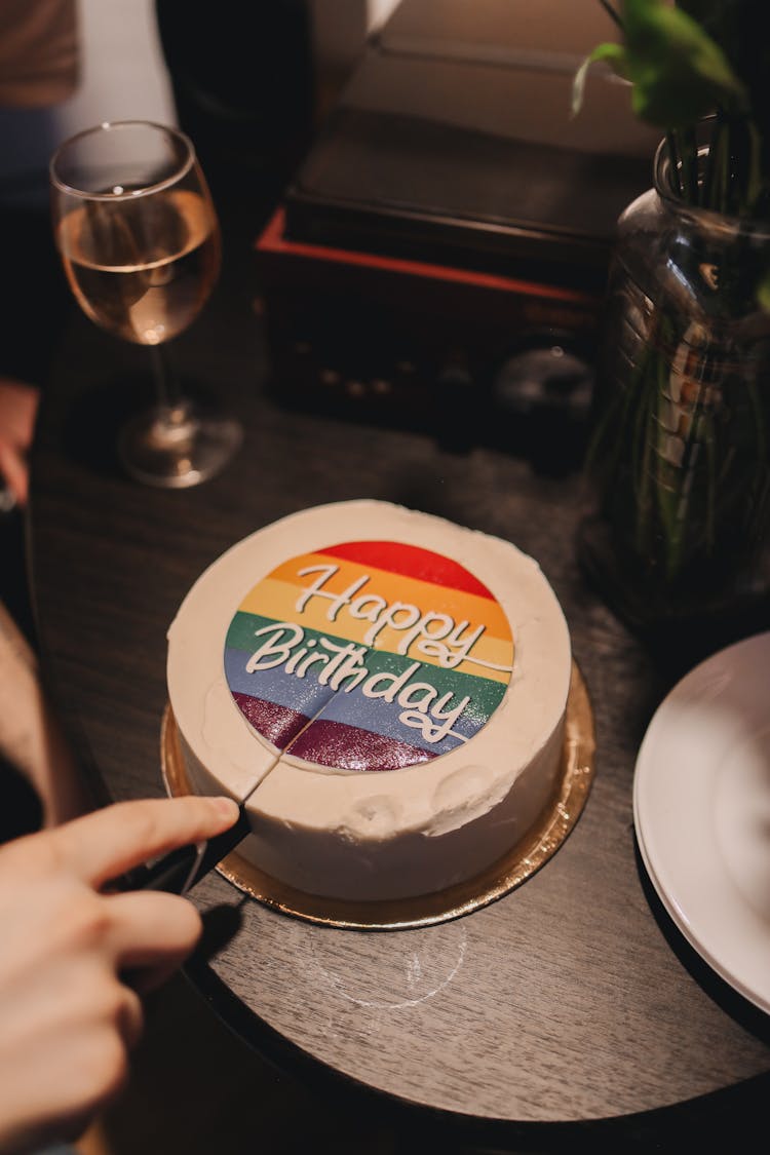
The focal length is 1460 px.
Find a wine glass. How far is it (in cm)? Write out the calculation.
Pixel: (143, 276)
Endpoints: (112, 123), (185, 484)
Size in pixels = √((185 - 112)² + (484 - 123)²) = 368 px
Actual size ≈ 17.5 cm
Distance from the camera = focal length · actual size / size in pixels = 1460 · 17.5 / 368 = 69.4 cm
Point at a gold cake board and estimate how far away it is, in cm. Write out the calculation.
Pixel: (434, 901)
Endpoints: (226, 877), (580, 811)
Size in pixels = √((580 - 226)² + (877 - 811)²) = 360 px
Actual size ≈ 14.8 cm
Distance from the camera = focal length · actual size / size in pixels = 1460 · 14.8 / 360 = 60.0 cm
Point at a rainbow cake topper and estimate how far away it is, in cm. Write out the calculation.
Pixel: (370, 655)
Endpoints: (224, 662), (512, 650)
Size in pixels = √((512 - 224)² + (662 - 650)²) = 288 px
Actual size ≈ 12.1 cm
Distance from the camera = focal length · actual size / size in pixels = 1460 · 12.1 / 288 = 61.3 cm
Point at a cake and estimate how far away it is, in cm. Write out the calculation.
Pixel: (372, 698)
Endpoints: (198, 580), (545, 812)
Size in pixels = √((545 - 198)² + (812 - 580)²) = 417 px
Actual size ≈ 17.1 cm
Distance from the camera = focal length · actual size / size in pixels = 1460 · 17.1 / 417 = 59.9 cm
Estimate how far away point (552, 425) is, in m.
0.73
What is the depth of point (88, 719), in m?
0.66
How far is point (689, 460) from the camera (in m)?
0.61
